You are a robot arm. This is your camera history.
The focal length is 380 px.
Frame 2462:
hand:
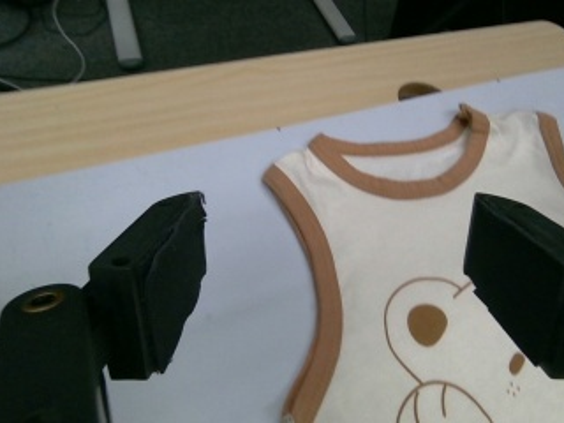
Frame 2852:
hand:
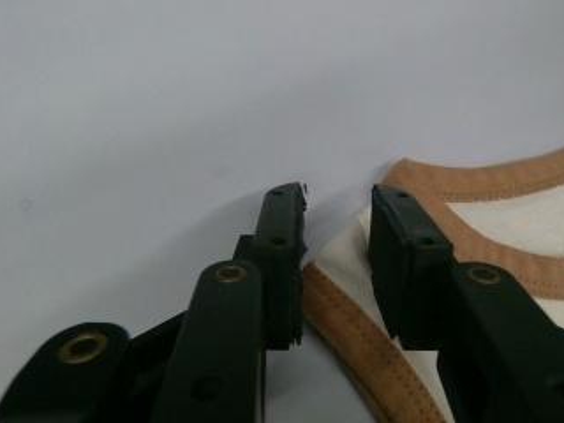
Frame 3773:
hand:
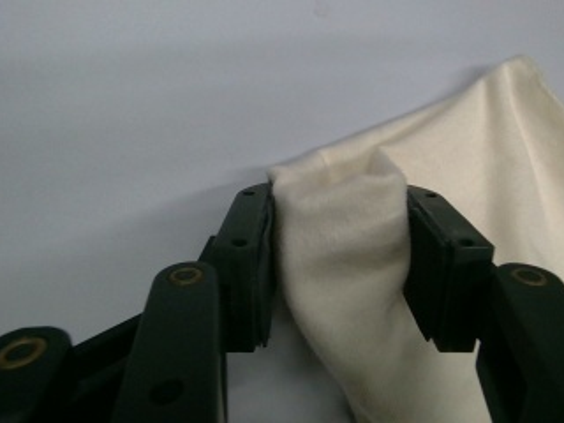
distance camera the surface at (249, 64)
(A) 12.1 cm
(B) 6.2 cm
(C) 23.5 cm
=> A
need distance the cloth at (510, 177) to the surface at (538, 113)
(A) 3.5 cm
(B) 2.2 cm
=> A
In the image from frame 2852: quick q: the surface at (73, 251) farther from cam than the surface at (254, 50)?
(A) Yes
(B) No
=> B
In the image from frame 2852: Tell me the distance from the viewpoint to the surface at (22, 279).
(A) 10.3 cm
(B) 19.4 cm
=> A
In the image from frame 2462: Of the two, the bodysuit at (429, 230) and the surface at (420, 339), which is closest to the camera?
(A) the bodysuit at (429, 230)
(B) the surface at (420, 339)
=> B
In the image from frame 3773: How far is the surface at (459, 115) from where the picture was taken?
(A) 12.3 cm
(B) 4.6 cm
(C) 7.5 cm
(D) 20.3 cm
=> A
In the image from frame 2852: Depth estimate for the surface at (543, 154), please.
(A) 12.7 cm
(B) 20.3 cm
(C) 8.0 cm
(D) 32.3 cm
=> A
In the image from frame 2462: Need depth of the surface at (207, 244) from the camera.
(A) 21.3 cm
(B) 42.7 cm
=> A
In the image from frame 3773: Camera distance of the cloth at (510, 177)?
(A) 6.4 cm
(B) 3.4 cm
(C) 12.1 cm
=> C
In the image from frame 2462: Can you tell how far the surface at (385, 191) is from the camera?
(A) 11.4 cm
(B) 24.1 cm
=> B
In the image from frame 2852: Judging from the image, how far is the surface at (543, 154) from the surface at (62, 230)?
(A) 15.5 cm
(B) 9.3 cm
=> A
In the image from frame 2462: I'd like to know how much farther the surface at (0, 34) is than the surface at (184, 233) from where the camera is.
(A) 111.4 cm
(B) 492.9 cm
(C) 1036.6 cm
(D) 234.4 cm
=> A
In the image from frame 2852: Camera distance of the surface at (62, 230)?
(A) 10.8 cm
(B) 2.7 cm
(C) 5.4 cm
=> A
